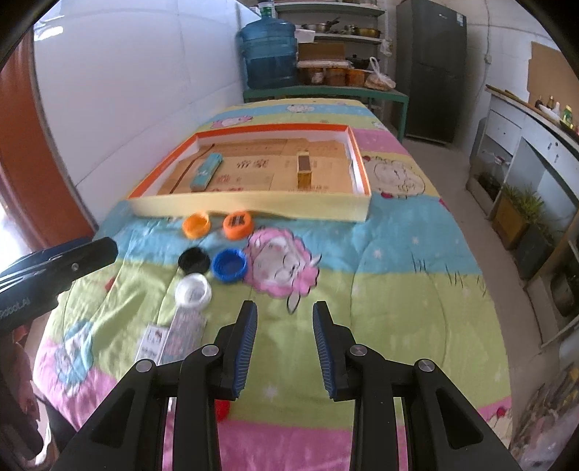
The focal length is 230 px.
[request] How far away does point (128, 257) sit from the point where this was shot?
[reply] 21.2 centimetres
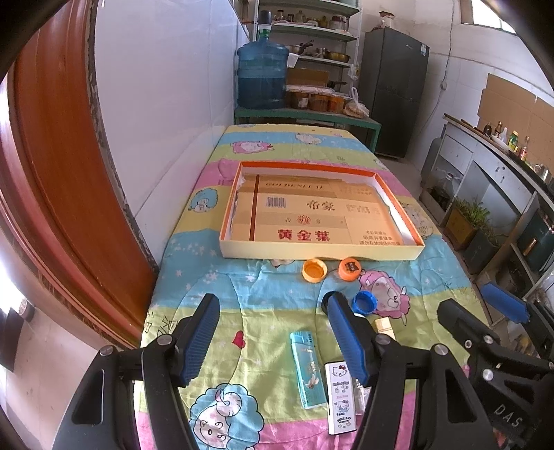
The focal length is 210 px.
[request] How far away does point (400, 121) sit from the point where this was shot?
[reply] 167.8 centimetres
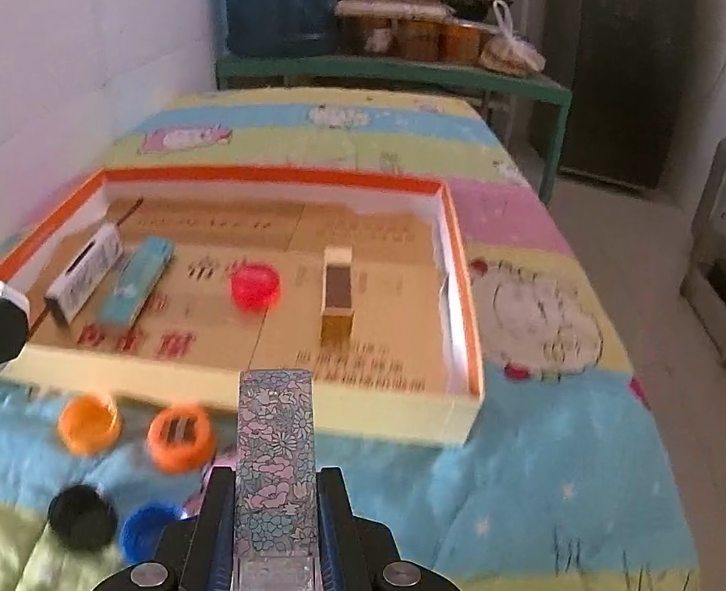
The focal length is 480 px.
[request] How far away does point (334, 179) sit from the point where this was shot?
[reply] 38.4 centimetres
